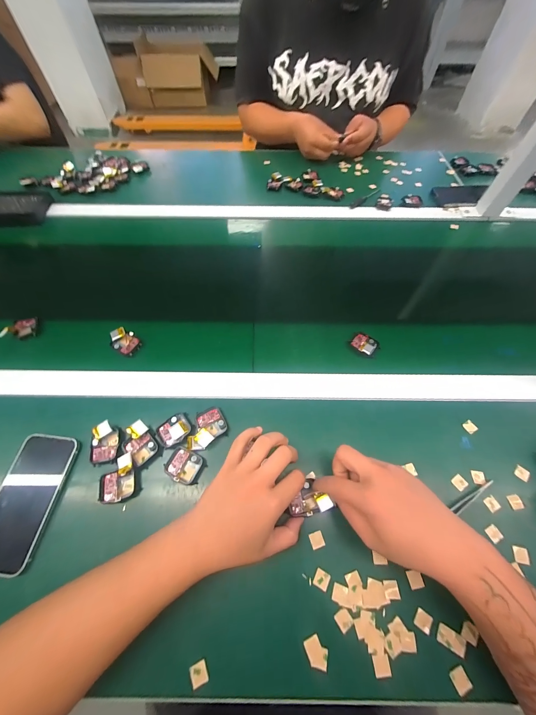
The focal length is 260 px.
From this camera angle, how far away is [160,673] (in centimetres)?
24.7

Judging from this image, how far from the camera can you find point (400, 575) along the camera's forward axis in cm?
28.8

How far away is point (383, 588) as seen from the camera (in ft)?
0.926

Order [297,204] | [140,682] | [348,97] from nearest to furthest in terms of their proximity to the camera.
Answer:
[140,682], [297,204], [348,97]

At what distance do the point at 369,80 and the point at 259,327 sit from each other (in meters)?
0.826

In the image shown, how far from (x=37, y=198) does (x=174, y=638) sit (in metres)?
0.863

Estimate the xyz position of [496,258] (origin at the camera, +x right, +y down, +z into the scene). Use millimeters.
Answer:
(624, -270, 704)

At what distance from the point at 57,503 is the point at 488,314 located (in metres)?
1.114

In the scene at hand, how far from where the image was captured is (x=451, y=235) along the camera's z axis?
651mm

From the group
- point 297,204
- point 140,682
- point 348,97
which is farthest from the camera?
point 348,97

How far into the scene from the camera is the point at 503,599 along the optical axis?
21.3 cm

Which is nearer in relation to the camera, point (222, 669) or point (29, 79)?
point (222, 669)

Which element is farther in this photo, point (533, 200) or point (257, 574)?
point (533, 200)

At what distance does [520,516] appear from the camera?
0.314 m

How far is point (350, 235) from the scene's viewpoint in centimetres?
68.6

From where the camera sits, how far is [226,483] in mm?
272

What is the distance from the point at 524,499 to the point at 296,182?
752 mm

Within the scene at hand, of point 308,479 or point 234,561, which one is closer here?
point 234,561

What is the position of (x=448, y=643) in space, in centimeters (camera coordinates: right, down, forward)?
(18.3, 29.0, 26.2)

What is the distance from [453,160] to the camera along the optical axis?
74.2cm

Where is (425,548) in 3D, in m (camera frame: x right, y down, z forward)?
(0.141, 0.171, 0.231)

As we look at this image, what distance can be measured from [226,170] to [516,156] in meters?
0.683

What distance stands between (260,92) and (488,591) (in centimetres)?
115.5
